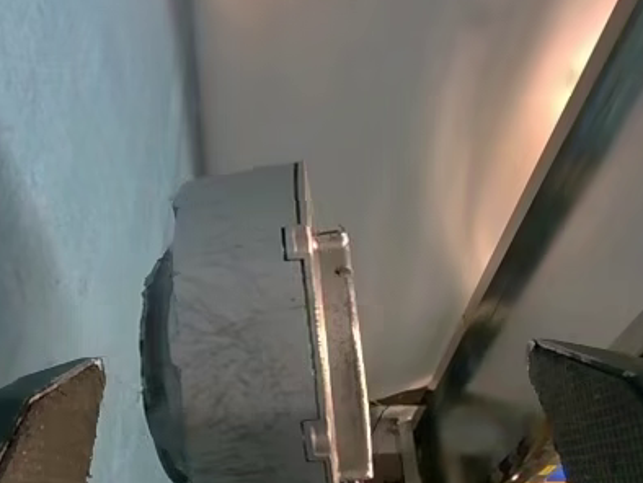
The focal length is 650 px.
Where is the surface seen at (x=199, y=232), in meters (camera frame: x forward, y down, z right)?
(0.110, -0.001, -0.021)

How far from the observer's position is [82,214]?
0.261m

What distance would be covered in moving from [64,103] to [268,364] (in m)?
0.183

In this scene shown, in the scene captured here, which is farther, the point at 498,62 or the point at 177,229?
the point at 498,62

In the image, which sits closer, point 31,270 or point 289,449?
point 289,449

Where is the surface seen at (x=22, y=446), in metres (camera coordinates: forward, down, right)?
(0.070, 0.024, -0.035)

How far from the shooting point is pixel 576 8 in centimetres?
55.0

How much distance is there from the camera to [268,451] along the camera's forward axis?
0.327 feet

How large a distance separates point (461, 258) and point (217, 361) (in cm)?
74.2

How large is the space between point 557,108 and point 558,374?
58.6 cm

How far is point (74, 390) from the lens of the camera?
92 millimetres

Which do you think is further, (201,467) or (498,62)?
(498,62)

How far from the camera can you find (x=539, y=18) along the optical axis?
0.555m

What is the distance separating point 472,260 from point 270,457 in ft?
2.452

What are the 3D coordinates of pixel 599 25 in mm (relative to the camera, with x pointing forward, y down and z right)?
(565, -177, 227)

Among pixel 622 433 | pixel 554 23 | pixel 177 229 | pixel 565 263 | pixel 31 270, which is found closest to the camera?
pixel 622 433

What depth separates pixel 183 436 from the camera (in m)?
0.099

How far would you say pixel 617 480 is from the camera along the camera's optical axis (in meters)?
0.084

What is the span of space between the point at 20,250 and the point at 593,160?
0.574 m

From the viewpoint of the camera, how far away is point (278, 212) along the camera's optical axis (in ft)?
0.371

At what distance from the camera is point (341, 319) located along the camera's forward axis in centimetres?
11.1

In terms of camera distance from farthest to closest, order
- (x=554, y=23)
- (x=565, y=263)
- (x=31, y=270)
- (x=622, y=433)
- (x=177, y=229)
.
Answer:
(x=565, y=263)
(x=554, y=23)
(x=31, y=270)
(x=177, y=229)
(x=622, y=433)

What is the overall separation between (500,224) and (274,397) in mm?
710
